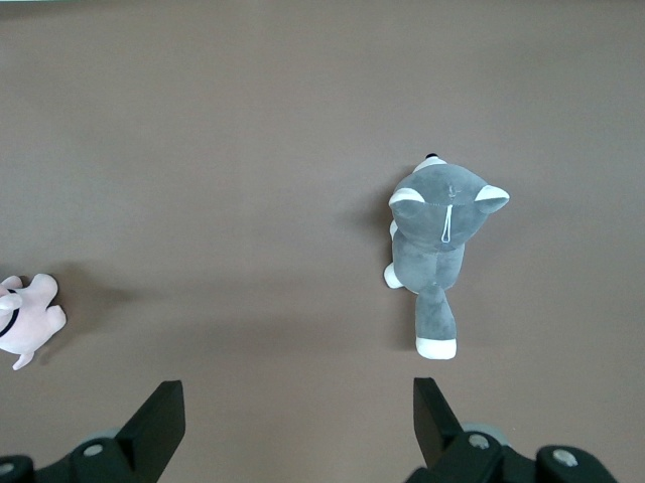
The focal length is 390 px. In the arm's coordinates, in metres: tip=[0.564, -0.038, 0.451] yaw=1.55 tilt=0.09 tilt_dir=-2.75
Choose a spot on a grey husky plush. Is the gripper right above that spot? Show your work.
Grey husky plush: at (441, 203)
Going straight down, the gripper lands at: (326, 271)
Error right in the image ≈ 0.140 m
Error up in the image ≈ 0.095 m
Image right, in the arm's axes = (cos(yaw), sin(yaw)) = (cos(1.55), sin(1.55)) = (0.021, 1.000)
Image up, in the arm's axes = (-sin(yaw), cos(yaw)) = (-1.000, 0.021)
Move = error right × image right + error up × image up = 0.140 × (0.021, 1.000) + 0.095 × (-1.000, 0.021) = (-0.092, 0.142) m
Goal = tip + move = (0.564, -0.038) + (-0.092, 0.142) = (0.472, 0.104) m
Distance to move = √((-0.092)² + 0.142²) = 0.169 m
Lined up (within 0.02 m)? 0.169 ≥ 0.02, so no
